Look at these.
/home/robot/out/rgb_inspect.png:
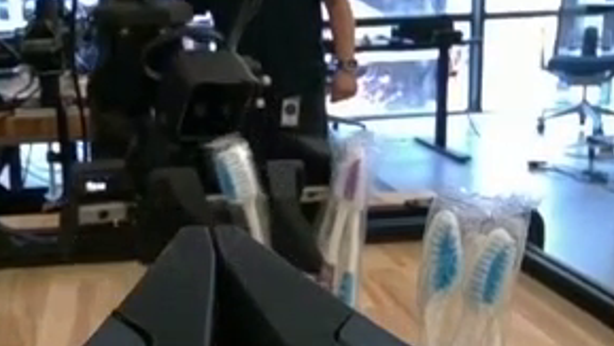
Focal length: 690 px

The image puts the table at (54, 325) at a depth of 21.9 inches.
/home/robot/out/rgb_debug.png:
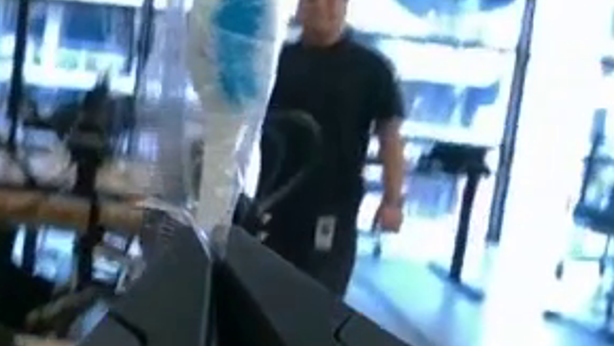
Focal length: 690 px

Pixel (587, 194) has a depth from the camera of 194.5 inches.
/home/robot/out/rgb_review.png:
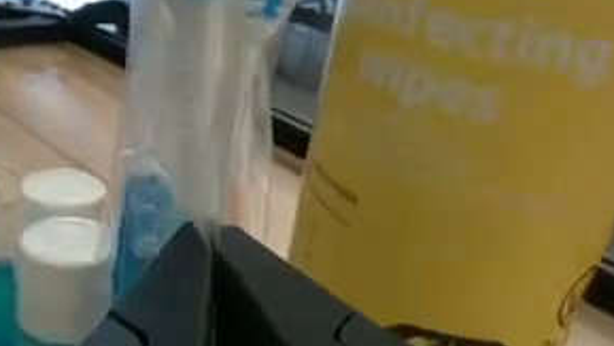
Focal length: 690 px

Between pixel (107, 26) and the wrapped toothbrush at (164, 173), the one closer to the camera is the wrapped toothbrush at (164, 173).
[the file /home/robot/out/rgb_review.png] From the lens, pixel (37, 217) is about 6.2 inches away.
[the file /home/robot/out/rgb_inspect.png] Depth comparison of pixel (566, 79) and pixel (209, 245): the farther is pixel (566, 79).
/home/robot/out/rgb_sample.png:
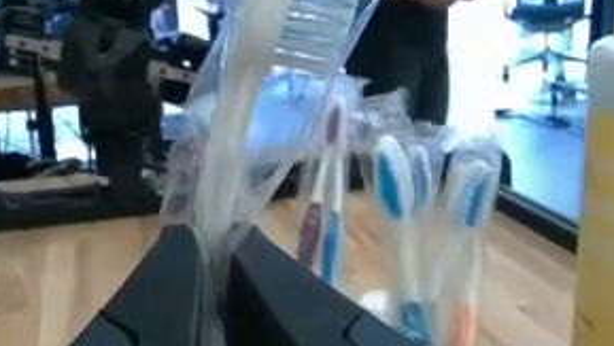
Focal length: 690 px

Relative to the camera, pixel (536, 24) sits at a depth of 190.9 inches.
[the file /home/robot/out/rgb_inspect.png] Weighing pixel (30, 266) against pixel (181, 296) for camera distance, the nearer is pixel (181, 296).
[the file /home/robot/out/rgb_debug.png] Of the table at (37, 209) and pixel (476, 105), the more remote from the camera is pixel (476, 105).
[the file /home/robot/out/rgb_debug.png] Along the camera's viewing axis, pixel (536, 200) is 200.3 inches out.
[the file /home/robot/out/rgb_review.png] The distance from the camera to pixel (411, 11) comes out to 8.0 inches.
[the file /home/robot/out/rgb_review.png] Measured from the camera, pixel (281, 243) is 14.1 inches away.
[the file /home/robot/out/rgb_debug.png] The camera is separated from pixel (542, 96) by 197.5 inches.
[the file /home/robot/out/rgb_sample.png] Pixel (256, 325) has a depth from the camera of 3.3 inches.
